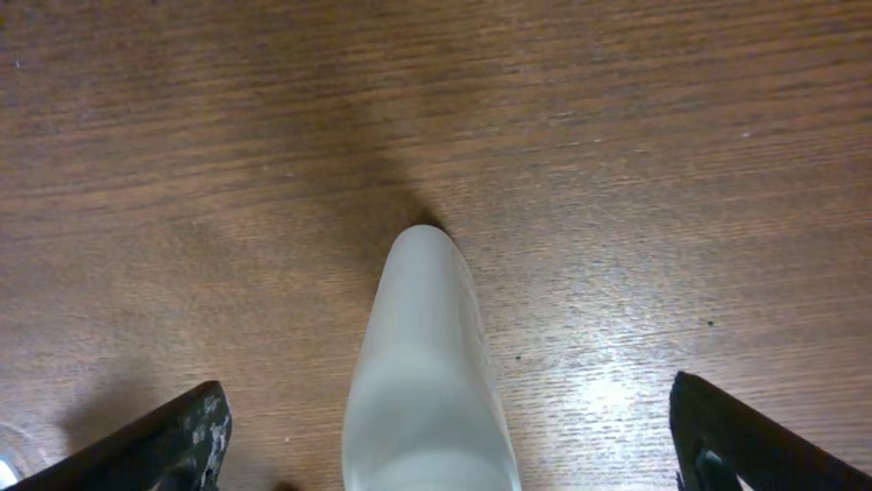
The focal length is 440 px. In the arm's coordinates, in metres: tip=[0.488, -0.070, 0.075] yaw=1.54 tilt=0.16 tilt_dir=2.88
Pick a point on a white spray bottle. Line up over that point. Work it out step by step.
White spray bottle: at (425, 434)
Where the gripper would land: (425, 280)
Offset right in the image ≈ -0.001 m
Offset up in the image ≈ 0.010 m (as if seen from straight overhead; perspective puts the point's pixel below the landing spot)
Image right, in the arm's axes = (cos(yaw), sin(yaw)) = (cos(1.54), sin(1.54)) = (0.031, 1.000)
Image up, in the arm's axes = (-sin(yaw), cos(yaw)) = (-1.000, 0.031)
Move = offset right × image right + offset up × image up = -0.001 × (0.031, 1.000) + 0.010 × (-1.000, 0.031) = (-0.010, -0.001) m
Goal = tip + move = (0.488, -0.070) + (-0.010, -0.001) = (0.478, -0.071) m
Distance to move = √((-0.010)² + (-0.001)²) = 0.010 m
Already lined up (within 0.02 m)? 0.010 < 0.02, so yes
